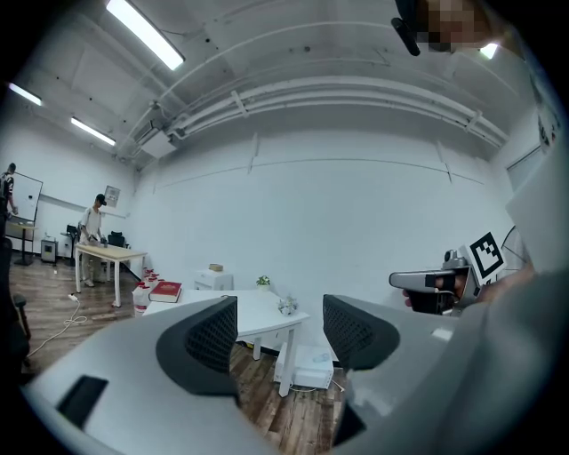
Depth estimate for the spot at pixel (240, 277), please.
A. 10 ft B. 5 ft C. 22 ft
B.
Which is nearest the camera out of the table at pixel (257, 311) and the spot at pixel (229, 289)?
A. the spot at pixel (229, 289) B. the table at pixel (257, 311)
B.
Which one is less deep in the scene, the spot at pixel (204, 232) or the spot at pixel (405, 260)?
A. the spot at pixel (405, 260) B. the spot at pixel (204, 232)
A.
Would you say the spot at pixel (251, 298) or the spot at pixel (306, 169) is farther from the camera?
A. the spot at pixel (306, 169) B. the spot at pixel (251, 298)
A.
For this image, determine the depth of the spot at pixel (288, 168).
5 ft.
